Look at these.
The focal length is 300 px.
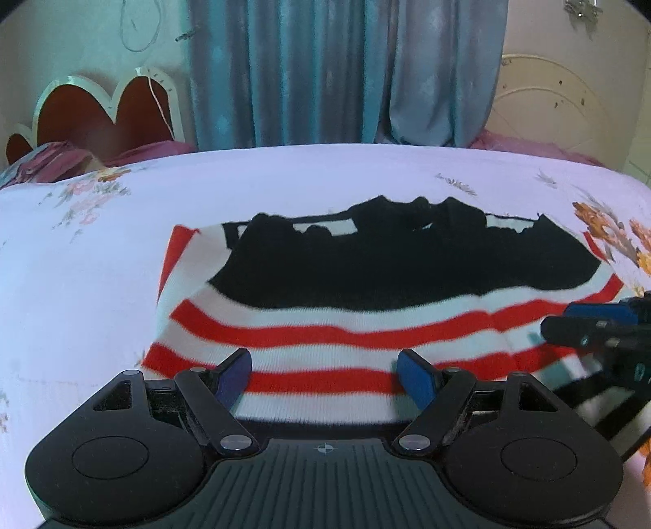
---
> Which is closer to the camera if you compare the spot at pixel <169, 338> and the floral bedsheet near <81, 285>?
The spot at pixel <169, 338> is closer to the camera.
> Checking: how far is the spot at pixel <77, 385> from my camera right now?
Approximately 15.4 cm.
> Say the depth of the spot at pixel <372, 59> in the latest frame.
The spot at pixel <372, 59> in the latest frame sits about 108.6 cm away.
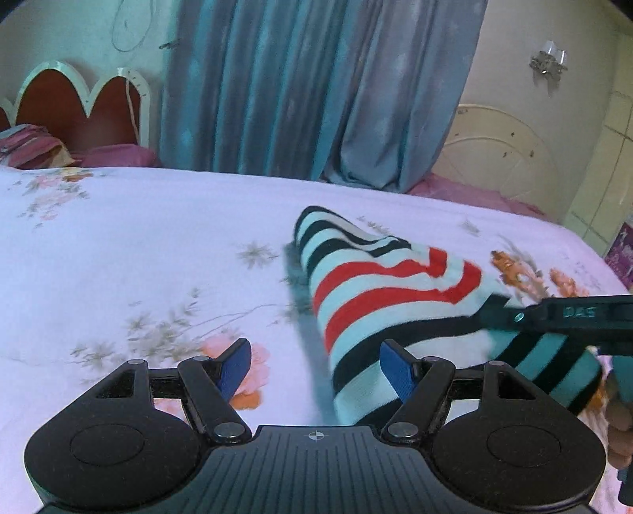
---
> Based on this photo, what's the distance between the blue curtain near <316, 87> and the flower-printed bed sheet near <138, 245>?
Straight line: 129.4 cm.
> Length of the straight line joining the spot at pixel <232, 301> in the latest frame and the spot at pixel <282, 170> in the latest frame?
Looks like 131.2 cm.
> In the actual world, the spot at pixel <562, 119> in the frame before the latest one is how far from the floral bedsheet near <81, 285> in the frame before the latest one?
About 229.1 cm, straight-line.
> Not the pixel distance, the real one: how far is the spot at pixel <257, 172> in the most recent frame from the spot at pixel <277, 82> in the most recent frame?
Around 48.0 cm, point to point.
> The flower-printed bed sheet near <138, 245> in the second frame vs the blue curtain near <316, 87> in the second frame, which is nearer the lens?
The nearer one is the flower-printed bed sheet.
